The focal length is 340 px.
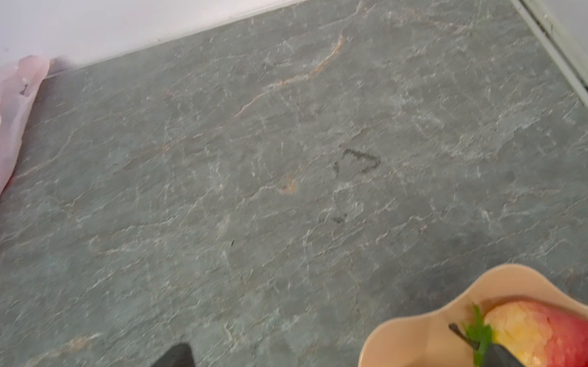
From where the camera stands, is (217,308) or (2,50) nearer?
(217,308)

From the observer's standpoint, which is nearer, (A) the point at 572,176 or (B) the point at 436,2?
(A) the point at 572,176

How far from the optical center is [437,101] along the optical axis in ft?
1.168

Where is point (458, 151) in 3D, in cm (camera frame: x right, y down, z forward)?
(16.6, -3.1, 32.2)

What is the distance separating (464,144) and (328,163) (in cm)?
14.1

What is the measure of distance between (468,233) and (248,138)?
0.854ft

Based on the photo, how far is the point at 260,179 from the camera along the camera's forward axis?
1.243ft

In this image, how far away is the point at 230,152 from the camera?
0.411 meters

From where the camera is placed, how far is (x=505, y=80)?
0.341 m

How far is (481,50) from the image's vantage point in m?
0.370

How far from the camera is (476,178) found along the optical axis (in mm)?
303

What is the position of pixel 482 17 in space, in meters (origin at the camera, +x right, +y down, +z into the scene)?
(0.238, -0.197, 0.393)

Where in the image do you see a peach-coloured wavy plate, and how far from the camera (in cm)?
(412,351), 21.9 cm

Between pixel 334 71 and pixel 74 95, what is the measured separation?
41.1cm

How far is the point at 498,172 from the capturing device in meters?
0.299

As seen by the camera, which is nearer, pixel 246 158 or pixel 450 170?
pixel 450 170

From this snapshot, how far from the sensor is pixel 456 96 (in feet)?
1.152

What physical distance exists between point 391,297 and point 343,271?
46mm
